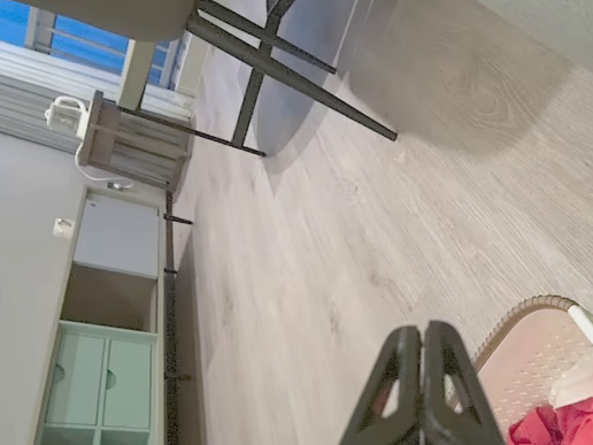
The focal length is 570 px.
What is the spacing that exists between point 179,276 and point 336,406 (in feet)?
6.074

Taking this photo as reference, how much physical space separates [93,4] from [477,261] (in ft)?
2.224

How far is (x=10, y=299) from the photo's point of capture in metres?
2.483

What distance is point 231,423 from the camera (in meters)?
1.625

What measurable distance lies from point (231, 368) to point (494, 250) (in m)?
1.190

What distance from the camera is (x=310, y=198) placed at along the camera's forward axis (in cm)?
143.5

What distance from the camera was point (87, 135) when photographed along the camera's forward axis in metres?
3.191

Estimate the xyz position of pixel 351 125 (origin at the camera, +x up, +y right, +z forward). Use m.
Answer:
(0.222, 0.127, 1.305)

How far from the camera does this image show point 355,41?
4.596ft

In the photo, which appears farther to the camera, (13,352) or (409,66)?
(13,352)

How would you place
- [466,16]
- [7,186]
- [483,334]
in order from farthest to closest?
[7,186] → [466,16] → [483,334]

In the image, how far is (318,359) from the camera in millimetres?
1177

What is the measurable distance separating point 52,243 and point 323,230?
6.303 ft

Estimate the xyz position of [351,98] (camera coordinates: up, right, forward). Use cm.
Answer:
(29.5, 13.1, 135.1)

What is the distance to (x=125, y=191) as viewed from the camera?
2943 mm

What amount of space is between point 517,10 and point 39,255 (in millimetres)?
2739

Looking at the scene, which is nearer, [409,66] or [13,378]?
[409,66]

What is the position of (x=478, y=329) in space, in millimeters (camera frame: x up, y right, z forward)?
(-141, 237, 706)

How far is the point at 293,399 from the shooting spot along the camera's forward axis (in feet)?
4.127

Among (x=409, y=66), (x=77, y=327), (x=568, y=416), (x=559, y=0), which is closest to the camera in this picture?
(x=559, y=0)

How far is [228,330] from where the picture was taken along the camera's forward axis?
186.2 cm

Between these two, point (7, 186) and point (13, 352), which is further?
point (7, 186)

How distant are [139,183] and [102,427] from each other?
5.673ft
